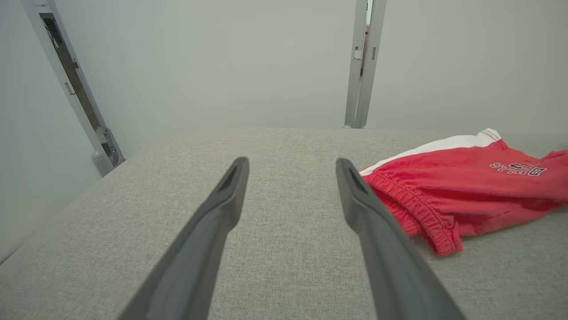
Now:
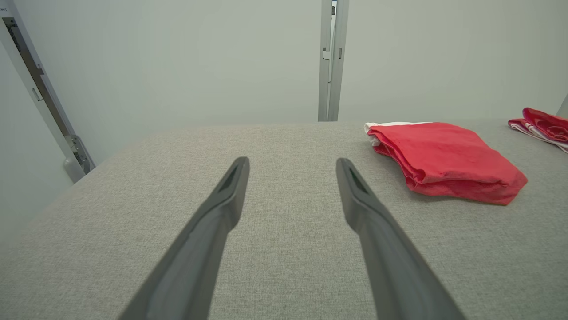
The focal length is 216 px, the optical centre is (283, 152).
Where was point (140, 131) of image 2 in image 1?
[165, 127]
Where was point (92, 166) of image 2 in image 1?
[120, 158]
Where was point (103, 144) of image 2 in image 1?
[131, 138]
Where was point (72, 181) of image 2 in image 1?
[100, 174]
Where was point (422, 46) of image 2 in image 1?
[467, 47]
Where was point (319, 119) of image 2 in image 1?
[346, 122]
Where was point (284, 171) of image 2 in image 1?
[307, 188]
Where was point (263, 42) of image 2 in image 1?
[291, 41]
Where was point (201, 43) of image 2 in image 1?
[227, 41]
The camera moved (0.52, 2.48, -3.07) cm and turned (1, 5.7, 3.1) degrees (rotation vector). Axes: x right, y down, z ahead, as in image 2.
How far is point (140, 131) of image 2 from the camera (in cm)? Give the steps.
Match in image 1: (165, 127)
Lens distortion: small
With the camera's turn undone = (165, 127) rotated by (-1, -5.7, -3.1) degrees = (134, 137)
Disparity in x = 134 - 140 = -6 px, too small to triangulate
Estimated depth ≈ 86.2 cm
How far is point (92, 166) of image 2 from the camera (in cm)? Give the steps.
Match in image 1: (120, 158)
Lens distortion: small
With the camera's turn undone = (120, 158) rotated by (-1, -5.7, -3.1) degrees = (84, 173)
Disparity in x = 84 - 92 = -8 px, too small to triangulate
Estimated depth ≈ 93.9 cm
